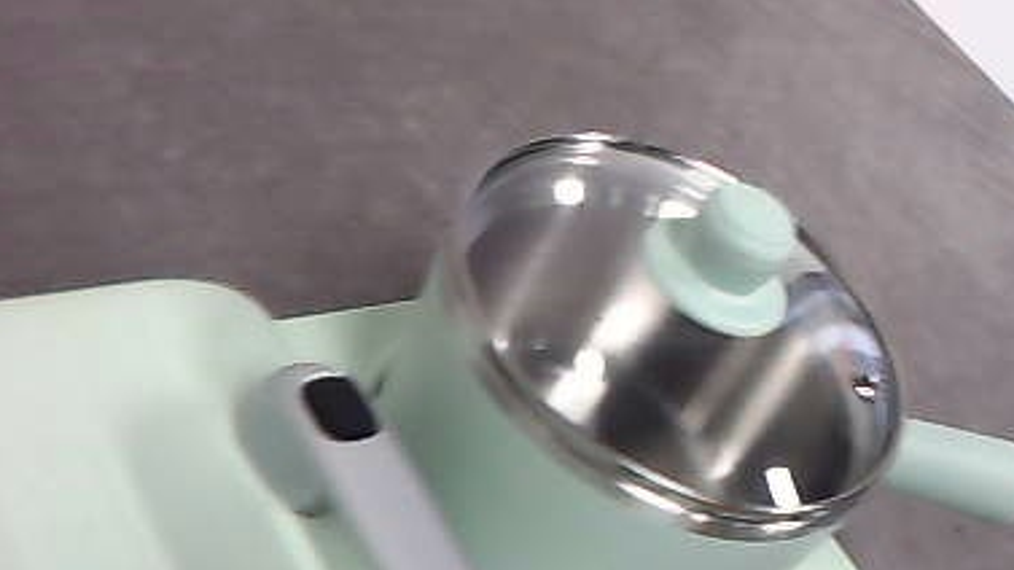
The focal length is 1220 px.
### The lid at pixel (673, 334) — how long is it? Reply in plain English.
around 15.0 cm

